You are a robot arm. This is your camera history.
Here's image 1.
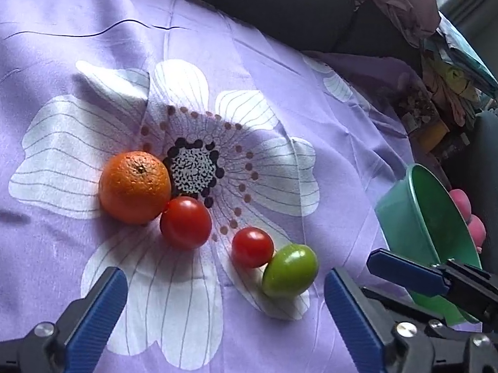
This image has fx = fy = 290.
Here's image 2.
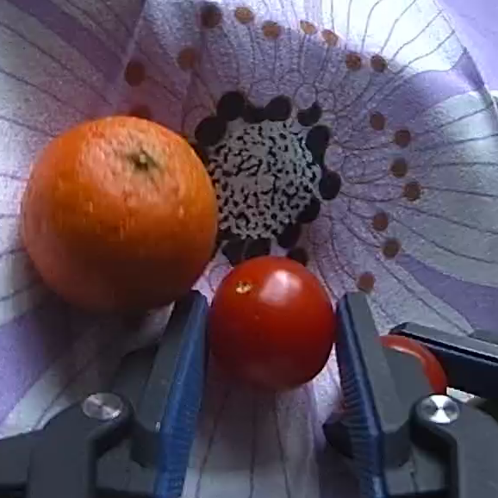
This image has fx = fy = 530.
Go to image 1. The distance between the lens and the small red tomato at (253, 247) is 7.1 inches.
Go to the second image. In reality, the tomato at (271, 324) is 1.1 inches wide.
